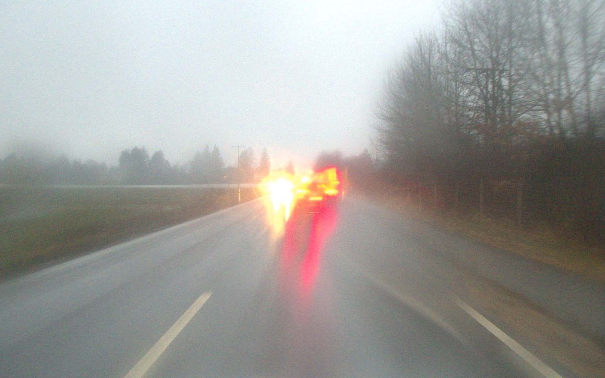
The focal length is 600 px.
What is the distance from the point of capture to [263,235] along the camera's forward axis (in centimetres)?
1731

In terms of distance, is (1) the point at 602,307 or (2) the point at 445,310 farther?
(1) the point at 602,307

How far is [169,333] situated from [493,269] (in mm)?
8047

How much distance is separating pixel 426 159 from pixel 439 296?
29.1 meters

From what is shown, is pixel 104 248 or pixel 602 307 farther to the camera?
pixel 104 248

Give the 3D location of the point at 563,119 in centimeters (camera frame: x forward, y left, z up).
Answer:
(2283, -1006, 256)

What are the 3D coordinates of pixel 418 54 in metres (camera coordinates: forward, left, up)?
(41.83, -8.11, 8.96)

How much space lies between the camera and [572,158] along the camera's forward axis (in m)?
22.4

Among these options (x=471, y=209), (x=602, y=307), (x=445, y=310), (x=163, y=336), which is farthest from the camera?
(x=471, y=209)

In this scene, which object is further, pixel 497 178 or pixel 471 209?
pixel 471 209

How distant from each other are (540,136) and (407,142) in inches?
742

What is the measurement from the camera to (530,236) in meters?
21.1

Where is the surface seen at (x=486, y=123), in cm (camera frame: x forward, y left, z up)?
(2258, -699, 239)

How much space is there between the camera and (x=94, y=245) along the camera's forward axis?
16376mm

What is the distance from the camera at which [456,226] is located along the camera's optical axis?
2347 cm

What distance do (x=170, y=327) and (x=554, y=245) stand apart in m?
14.8

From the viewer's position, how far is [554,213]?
72.9 ft

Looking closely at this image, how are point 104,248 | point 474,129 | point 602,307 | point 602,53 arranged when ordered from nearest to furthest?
1. point 602,307
2. point 104,248
3. point 602,53
4. point 474,129

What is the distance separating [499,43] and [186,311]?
18611 mm

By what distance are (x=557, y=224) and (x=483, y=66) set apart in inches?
233

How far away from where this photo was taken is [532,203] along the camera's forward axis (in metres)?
25.6

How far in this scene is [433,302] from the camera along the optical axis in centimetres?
765

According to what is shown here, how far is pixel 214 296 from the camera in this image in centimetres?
806
